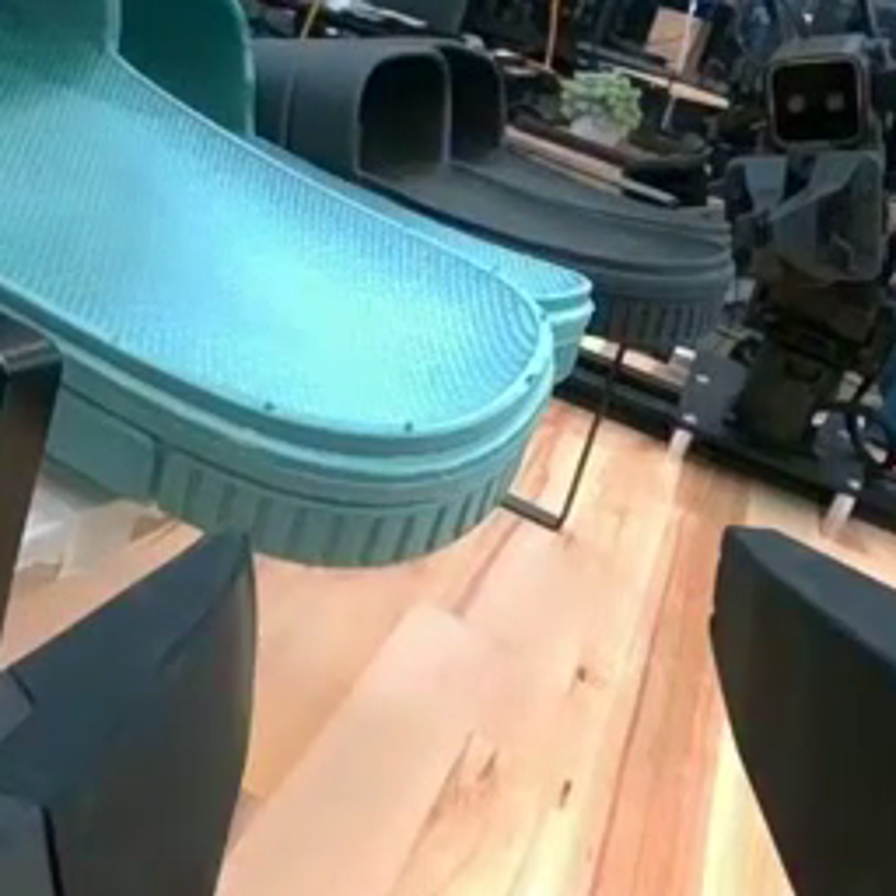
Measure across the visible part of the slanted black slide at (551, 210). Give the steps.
Real size ≈ 17.1 cm
Opposite edges: (270, 42), (718, 310)
Size in the image = √((718 − 270)² + (310 − 42)²) = 522 px
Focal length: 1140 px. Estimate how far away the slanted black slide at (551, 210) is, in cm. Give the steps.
Depth = focal length × real size ÷ size in the image = 1140 × 17.1 ÷ 522 = 37.3 cm
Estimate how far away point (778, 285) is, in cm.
71.5
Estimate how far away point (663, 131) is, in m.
2.341
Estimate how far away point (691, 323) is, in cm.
34.4
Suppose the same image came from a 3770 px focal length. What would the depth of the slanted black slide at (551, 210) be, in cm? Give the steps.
Depth = focal length × real size ÷ size in the image = 3770 × 17.1 ÷ 522 = 123.5 cm
